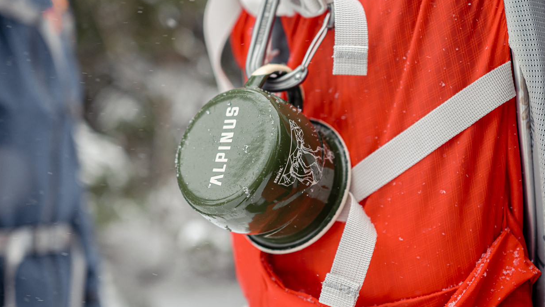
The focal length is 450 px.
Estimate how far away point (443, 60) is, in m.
0.234
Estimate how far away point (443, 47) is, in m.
0.234
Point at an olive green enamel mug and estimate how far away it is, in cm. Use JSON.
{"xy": [263, 168], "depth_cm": 21.4}
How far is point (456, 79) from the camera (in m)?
0.234
